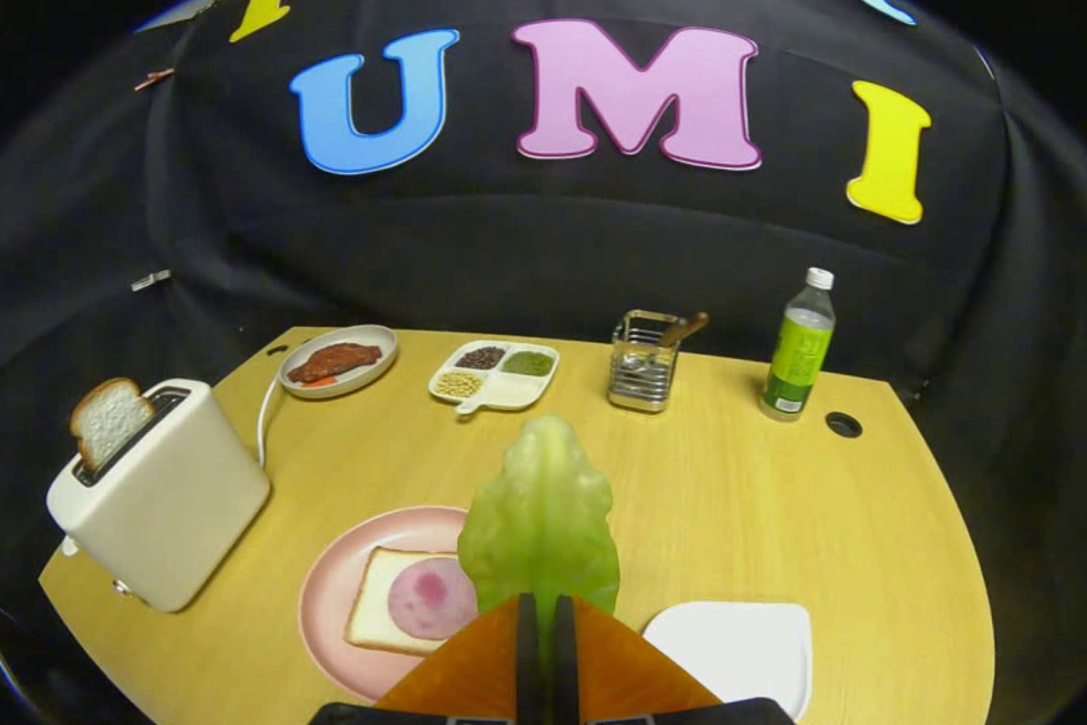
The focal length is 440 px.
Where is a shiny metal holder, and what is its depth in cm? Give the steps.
Location: (646, 362)
Edge pixels: (612, 355), (676, 366)
Size in the image = √((676 - 612)² + (366 - 355)²) = 65 px
Actual size ≈ 7.8 cm
Depth = focal length × actual size / size in the image = 440 × 7.8 / 65 = 52.8 cm
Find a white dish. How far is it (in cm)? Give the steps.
Location: (496, 375)
Edge pixels: (432, 378), (551, 378)
Size in the image = 551 - 432 = 119 px
Actual size ≈ 17.0 cm
Depth = focal length × actual size / size in the image = 440 × 17.0 / 119 = 62.9 cm
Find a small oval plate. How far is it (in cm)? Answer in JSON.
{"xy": [341, 362], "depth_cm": 66.4}
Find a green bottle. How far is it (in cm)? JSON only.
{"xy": [799, 349], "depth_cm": 44.5}
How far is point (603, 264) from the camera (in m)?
0.662
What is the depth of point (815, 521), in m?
0.371
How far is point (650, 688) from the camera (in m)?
0.084
